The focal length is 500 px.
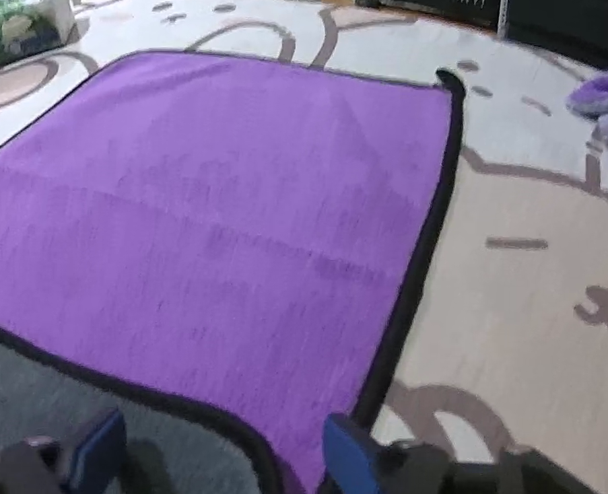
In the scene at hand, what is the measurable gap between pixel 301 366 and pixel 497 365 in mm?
83

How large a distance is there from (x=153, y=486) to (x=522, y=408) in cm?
14.2

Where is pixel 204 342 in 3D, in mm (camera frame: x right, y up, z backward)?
(-40, -39, -198)

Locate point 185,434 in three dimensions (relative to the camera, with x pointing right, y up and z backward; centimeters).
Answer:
(-3.9, -6.2, -15.5)

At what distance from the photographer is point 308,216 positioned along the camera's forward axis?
25.1 cm

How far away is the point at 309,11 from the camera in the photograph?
480 mm

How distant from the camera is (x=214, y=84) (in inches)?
13.91

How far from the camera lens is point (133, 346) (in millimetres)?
196

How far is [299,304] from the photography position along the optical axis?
0.695 feet

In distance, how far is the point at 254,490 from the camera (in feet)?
0.459

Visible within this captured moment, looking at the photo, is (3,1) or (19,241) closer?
(19,241)

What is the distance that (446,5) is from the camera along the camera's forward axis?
180.3 centimetres

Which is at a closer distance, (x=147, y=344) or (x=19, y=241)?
(x=147, y=344)

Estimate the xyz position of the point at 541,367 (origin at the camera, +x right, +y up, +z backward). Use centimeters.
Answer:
(10.3, -4.8, -19.3)

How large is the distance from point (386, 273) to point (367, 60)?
23.5 cm

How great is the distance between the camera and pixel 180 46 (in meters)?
0.426

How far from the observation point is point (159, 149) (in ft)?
0.962

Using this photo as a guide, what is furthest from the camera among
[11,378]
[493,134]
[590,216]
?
[493,134]

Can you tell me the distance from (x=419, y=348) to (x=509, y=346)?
0.041m

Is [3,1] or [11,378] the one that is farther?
[3,1]

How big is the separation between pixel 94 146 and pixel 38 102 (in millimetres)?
124

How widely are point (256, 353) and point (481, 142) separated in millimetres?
209

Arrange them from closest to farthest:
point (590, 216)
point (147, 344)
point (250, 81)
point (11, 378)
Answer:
1. point (11, 378)
2. point (147, 344)
3. point (590, 216)
4. point (250, 81)
